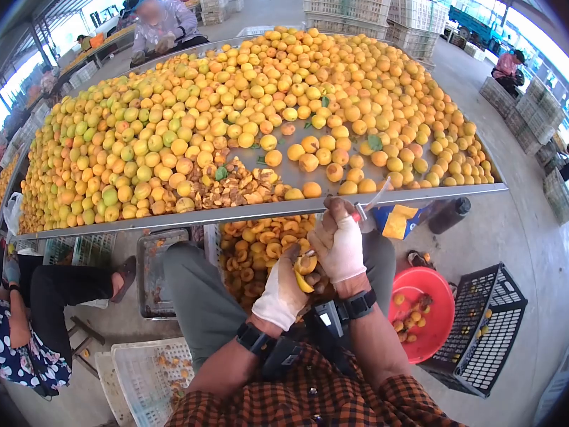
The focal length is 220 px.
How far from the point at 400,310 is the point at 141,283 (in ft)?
3.697

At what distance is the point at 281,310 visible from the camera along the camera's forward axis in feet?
0.966

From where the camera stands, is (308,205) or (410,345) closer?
(308,205)

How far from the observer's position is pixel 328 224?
0.339 metres

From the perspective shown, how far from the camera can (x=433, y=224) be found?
88.2 centimetres

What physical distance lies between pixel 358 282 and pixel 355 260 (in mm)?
34

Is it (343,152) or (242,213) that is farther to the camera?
(343,152)

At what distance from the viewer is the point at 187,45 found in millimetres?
1012

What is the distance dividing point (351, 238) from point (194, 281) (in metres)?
0.307

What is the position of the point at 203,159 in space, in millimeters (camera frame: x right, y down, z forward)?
(-205, -137, 518)

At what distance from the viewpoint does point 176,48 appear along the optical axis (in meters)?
1.022

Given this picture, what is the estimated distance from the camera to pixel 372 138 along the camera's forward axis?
0.520m

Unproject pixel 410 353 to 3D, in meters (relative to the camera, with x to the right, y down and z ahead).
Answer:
(0.505, 0.560, 0.629)

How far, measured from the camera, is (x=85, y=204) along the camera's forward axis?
0.438 meters

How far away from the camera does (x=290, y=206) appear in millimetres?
437

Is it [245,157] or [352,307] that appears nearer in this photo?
[352,307]

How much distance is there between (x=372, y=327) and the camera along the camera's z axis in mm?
275

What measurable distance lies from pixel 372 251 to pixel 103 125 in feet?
2.835

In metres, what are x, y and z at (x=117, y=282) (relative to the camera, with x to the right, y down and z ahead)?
(-0.750, 0.314, 0.735)

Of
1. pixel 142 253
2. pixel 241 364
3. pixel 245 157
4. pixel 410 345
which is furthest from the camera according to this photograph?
pixel 142 253

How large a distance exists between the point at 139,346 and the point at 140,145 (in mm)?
591

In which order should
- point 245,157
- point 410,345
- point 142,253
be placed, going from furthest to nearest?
point 142,253
point 410,345
point 245,157

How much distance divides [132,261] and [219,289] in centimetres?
64.8
